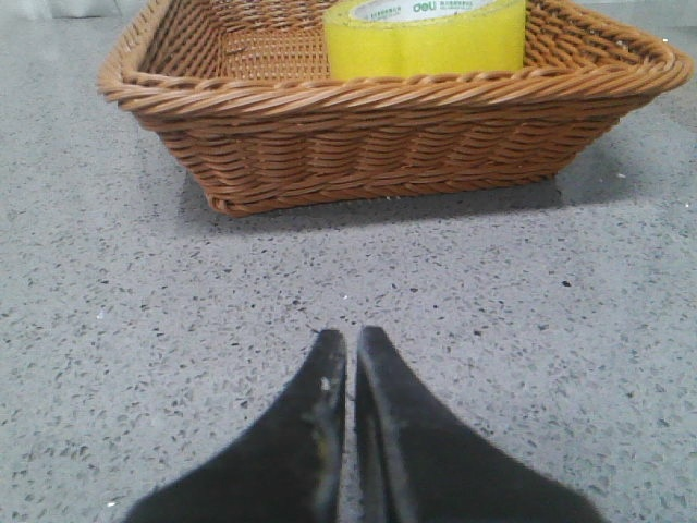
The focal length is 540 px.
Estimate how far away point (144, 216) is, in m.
0.243
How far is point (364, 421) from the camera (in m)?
0.094
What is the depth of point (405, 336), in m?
0.184
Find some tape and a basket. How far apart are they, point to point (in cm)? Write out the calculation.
Tape: at (427, 38), depth: about 25.9 cm
Basket: at (381, 130), depth: about 20.7 cm
Offset in the image plane: about 6.0 cm
Depth offset = 25.9 - 20.7 = 5.2 cm
Straight-line distance = sqrt(offset in the image plane^2 + depth offset^2) = sqrt(6.0^2 + 5.2^2) = 7.9 cm
